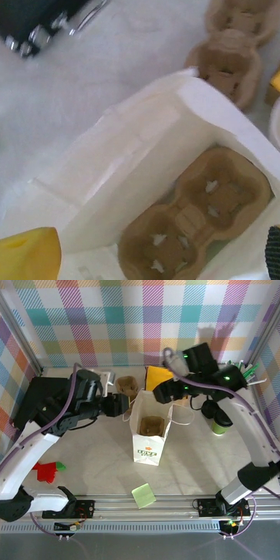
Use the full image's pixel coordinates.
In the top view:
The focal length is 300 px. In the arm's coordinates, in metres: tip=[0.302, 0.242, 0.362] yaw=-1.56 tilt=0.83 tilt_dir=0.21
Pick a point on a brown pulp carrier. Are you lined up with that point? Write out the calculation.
Brown pulp carrier: at (197, 224)
Going straight down, the gripper lands at: (216, 239)
Gap right in the picture ≈ -0.021 m
Gap up in the picture ≈ 0.019 m
Picture right, in the arm's axes = (cos(yaw), sin(yaw)) = (cos(-1.56), sin(-1.56)) = (0.011, -1.000)
Picture up, in the arm's axes = (-sin(yaw), cos(yaw)) = (1.000, 0.011)
Move = gap right × picture right + gap up × picture up = -0.021 × (0.011, -1.000) + 0.019 × (1.000, 0.011) = (0.019, 0.021) m
Goal = tip + move = (0.302, 0.242) + (0.019, 0.021) = (0.321, 0.263) m
Length of the move = √(0.019² + 0.021²) = 0.028 m
Lined up (within 0.02 m)? 0.028 ≥ 0.02, so no
